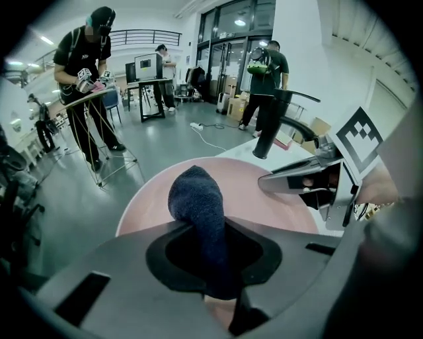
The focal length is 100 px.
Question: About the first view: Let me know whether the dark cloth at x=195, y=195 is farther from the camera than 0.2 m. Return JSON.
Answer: {"estimate": false}

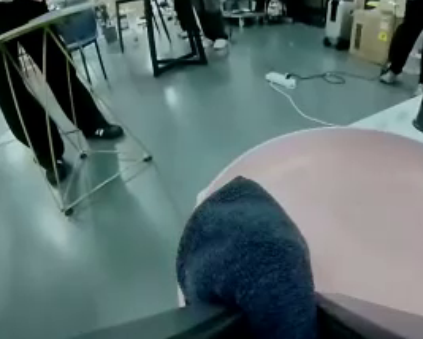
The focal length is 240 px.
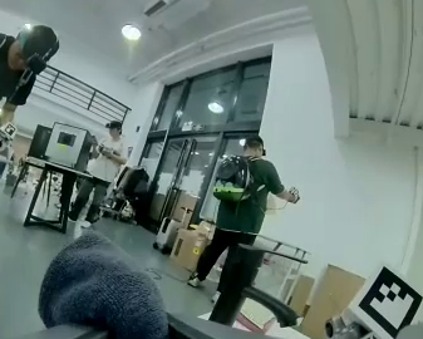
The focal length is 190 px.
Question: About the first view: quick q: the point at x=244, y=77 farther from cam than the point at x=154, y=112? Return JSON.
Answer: {"estimate": true}

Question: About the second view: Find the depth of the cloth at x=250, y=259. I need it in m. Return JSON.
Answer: {"estimate_m": 0.09}

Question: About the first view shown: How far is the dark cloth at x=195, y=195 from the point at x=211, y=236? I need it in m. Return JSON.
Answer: {"estimate_m": 0.04}

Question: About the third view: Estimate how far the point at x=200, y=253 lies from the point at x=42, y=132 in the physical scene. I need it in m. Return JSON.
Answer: {"estimate_m": 2.57}

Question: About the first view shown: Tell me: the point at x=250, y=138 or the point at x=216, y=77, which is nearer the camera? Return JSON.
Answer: {"estimate": "point at x=250, y=138"}

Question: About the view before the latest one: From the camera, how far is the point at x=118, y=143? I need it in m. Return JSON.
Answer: {"estimate_m": 1.32}

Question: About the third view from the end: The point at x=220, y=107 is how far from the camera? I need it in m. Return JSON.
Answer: {"estimate_m": 2.48}

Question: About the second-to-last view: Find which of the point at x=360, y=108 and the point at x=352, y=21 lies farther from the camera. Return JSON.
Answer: {"estimate": "point at x=352, y=21"}

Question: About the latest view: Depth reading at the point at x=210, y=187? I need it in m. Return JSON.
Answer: {"estimate_m": 3.98}

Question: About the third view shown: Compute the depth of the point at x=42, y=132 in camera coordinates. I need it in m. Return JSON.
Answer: {"estimate_m": 1.79}

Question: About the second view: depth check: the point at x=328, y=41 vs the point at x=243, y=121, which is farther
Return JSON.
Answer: {"estimate": "point at x=328, y=41"}

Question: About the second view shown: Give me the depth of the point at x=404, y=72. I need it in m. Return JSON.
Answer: {"estimate_m": 1.63}

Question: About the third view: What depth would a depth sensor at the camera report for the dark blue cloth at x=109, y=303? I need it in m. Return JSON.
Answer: {"estimate_m": 0.06}

